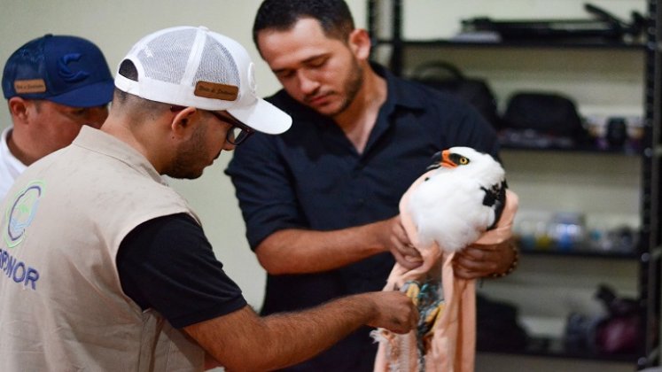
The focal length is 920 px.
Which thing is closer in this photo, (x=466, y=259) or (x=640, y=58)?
(x=466, y=259)

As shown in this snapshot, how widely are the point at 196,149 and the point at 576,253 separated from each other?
8.65 feet

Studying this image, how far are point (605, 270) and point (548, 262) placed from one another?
24cm

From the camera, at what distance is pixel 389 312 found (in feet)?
5.21

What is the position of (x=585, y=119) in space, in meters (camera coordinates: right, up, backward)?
(1.04, 0.27, -3.78)

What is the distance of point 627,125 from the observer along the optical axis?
12.2 feet

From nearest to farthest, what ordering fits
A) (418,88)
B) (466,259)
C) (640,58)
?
1. (466,259)
2. (418,88)
3. (640,58)

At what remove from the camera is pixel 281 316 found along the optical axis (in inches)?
54.7

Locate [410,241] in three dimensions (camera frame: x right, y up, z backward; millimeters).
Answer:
(147, -102, -1699)

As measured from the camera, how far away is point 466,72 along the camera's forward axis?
397 centimetres

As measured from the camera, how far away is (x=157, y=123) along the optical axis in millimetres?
1342

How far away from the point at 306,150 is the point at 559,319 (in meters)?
2.33

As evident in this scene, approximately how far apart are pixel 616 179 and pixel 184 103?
2955mm

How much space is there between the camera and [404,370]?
1.76m

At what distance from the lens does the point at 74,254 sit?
1.23 m

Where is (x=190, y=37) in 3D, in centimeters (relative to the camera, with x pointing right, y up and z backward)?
(-21, 22, -137)

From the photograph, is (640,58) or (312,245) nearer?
(312,245)

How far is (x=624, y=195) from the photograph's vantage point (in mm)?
3918

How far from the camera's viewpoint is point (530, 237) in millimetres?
3787

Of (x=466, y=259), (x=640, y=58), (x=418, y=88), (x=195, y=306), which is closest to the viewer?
(x=195, y=306)

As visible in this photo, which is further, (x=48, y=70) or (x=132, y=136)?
(x=48, y=70)

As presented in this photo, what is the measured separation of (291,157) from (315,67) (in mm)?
198

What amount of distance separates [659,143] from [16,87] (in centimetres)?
279
